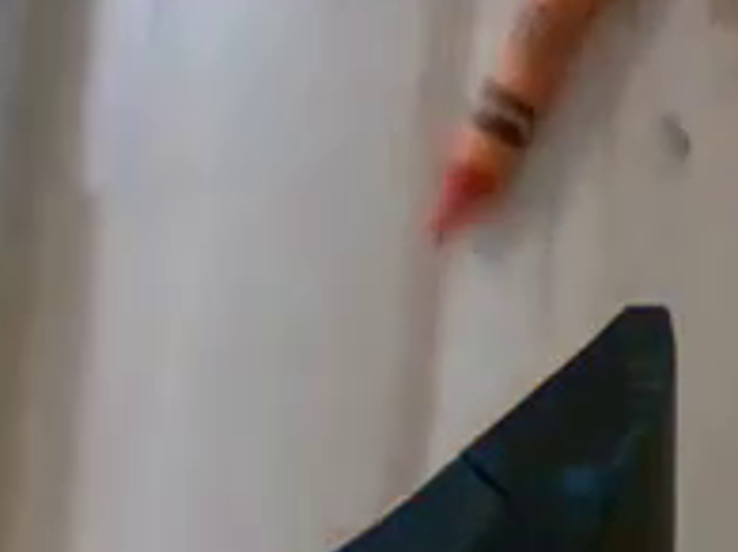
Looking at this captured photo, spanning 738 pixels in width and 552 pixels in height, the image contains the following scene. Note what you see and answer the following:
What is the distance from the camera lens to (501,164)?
0.581 feet

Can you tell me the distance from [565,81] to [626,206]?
20mm

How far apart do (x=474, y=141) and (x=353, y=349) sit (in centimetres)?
3.7

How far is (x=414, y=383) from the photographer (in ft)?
0.61

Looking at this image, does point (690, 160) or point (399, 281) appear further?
point (399, 281)

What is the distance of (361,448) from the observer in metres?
0.19

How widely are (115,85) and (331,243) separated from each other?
5.1cm

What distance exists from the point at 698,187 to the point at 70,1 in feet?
0.39

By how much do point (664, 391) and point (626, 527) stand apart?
1.7cm

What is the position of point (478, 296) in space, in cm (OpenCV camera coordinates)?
(1.6, 0.3, 18.0)

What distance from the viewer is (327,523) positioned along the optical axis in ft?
0.63

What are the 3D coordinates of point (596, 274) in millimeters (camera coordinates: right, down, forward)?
(31, 0, 170)

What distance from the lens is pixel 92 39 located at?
0.725ft

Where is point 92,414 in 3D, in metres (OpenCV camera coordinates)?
(-0.042, 0.021, 0.217)

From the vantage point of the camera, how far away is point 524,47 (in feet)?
0.57

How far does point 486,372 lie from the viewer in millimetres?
179

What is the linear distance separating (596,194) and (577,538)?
11.0cm

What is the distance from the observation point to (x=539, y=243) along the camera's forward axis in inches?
6.88

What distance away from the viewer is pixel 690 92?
163 millimetres
